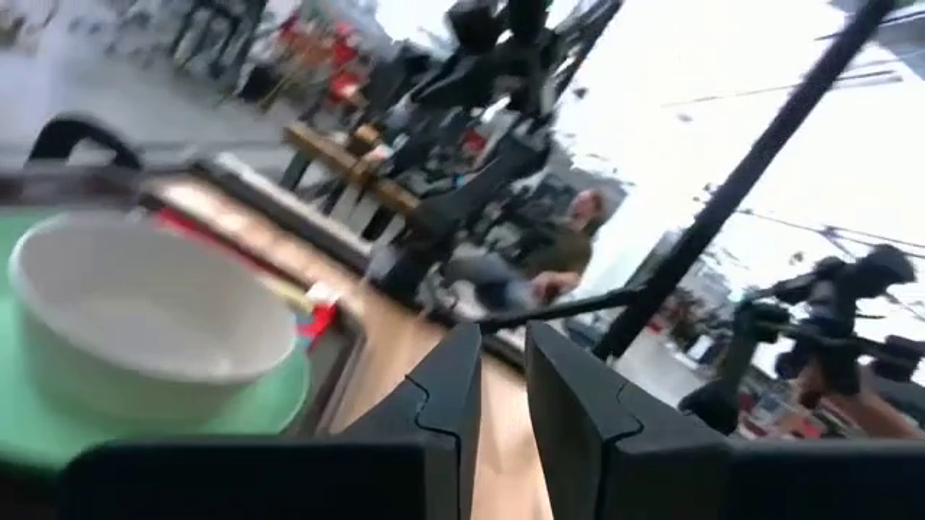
Prompt: Give me the side offset to the green plate at [46, 434], measured from the fingertips. No need to be exact.
Response: Around 0.24 m left.

Prompt: how far sideways is the white bowl at [155, 327] from the tool tip
No need to be exact.
Response: 0.25 m left or so.

Prompt: How far is the green plate at [46, 434] from the tool's pointing line, up or down, in the wrist camera image? No need to be exact.
Response: Moving 0.12 m down aligns it.

